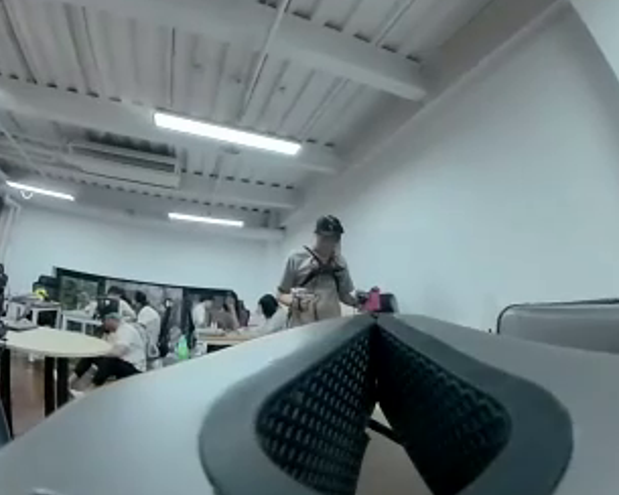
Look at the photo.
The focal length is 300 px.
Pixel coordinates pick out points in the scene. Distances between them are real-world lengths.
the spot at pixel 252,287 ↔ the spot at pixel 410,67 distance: 4.64 metres
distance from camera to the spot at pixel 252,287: 5.77 metres
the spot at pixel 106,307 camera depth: 4.65 metres
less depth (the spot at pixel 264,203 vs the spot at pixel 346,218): the spot at pixel 346,218
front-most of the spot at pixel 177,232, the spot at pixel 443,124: the spot at pixel 443,124
